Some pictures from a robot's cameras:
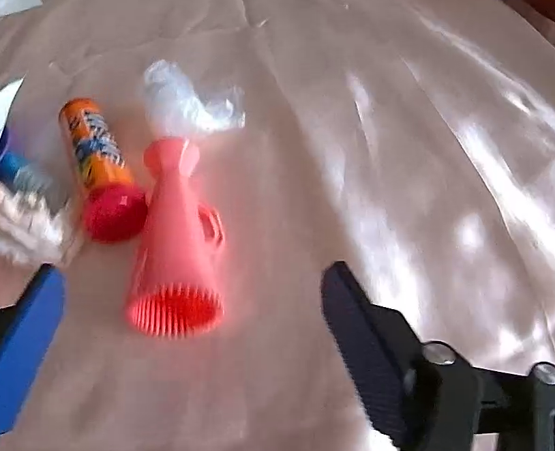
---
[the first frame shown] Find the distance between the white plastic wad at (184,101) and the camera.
205 millimeters
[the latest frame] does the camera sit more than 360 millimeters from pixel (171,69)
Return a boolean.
False
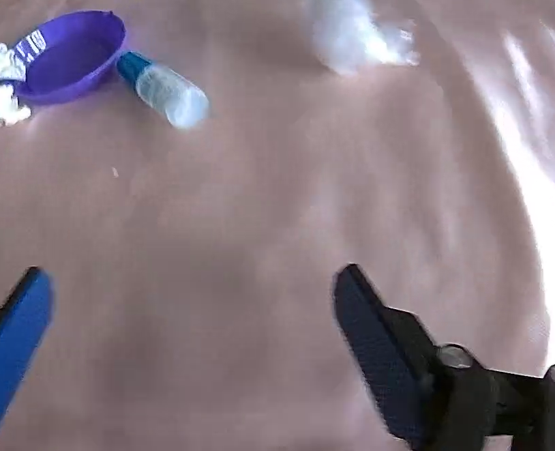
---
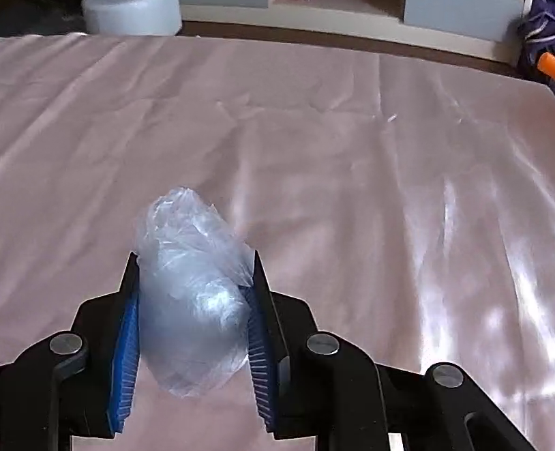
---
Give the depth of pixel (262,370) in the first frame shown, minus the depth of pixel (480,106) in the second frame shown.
-26 millimeters
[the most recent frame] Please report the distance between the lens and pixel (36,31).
1514 millimeters
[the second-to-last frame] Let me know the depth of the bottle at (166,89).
166 millimeters
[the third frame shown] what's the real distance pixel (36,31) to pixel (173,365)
1966 millimeters
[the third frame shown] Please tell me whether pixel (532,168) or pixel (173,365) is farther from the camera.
Pixel (532,168)
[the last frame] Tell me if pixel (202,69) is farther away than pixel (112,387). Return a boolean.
True
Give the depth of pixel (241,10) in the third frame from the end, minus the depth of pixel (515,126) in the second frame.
150 millimeters
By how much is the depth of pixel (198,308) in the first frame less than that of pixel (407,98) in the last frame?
277 millimeters
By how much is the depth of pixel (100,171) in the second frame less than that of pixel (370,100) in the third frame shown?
261 millimeters
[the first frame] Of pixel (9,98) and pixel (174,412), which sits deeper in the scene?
Pixel (9,98)
